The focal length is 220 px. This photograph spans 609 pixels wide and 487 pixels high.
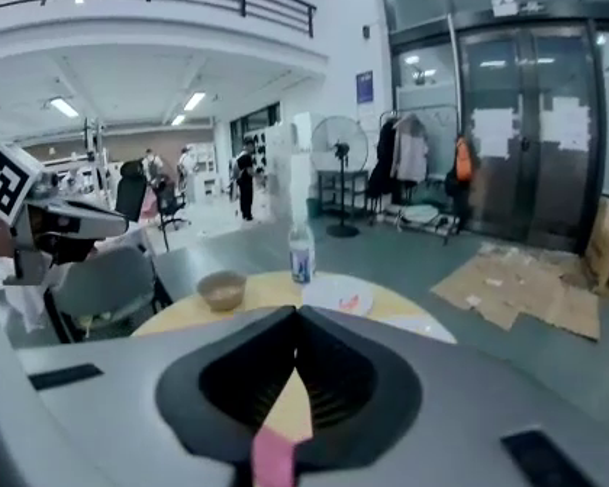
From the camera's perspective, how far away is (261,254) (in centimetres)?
243.0

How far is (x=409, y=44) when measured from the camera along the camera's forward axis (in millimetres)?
2085

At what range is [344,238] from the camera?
2713 mm

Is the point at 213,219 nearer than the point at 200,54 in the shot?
No

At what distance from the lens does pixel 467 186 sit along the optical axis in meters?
2.21

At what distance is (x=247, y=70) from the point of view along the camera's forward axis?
3.02 meters

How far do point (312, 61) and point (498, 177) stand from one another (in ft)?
10.35

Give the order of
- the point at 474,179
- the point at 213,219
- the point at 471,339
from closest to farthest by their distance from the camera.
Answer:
the point at 471,339 < the point at 474,179 < the point at 213,219

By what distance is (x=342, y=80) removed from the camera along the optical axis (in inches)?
109.33

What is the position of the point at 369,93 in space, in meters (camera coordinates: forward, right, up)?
(2.575, 0.953, 2.110)

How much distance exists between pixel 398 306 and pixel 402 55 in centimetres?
358.0

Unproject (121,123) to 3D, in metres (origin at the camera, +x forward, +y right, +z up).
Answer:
(4.241, -5.054, 3.012)

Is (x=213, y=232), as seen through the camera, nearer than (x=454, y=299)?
No

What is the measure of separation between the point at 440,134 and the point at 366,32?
1.82m

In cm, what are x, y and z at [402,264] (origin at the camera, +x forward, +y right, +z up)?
(203.6, 94.0, -22.4)

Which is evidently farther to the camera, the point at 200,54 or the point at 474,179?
the point at 474,179

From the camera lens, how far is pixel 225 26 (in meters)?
1.68

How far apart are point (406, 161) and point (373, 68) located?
57.34 inches

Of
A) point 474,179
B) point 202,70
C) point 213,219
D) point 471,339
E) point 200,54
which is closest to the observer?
point 471,339

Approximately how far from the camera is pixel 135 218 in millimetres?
1382

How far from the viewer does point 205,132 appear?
5362 millimetres

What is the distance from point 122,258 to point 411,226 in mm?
3025

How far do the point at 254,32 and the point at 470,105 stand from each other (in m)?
2.92
